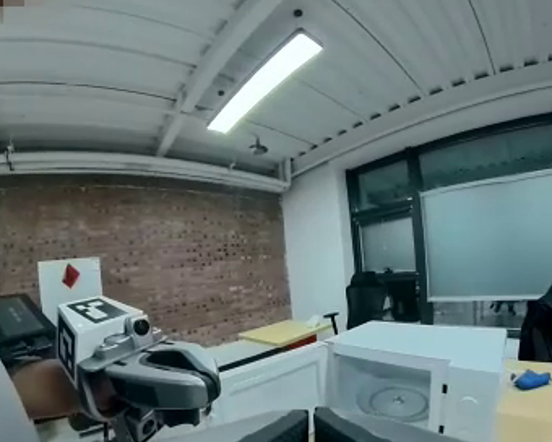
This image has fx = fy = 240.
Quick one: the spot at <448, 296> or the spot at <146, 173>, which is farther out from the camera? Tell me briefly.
The spot at <146, 173>.

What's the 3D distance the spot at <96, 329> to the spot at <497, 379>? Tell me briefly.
Just about 0.58 meters.

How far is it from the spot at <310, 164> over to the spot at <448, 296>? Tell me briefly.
~2.57 meters

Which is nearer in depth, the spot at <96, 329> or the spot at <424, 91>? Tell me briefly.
The spot at <96, 329>, it seems.

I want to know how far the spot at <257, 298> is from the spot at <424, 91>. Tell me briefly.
About 3.38 meters.

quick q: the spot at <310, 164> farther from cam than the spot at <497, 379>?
yes

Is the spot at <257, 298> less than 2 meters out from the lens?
no

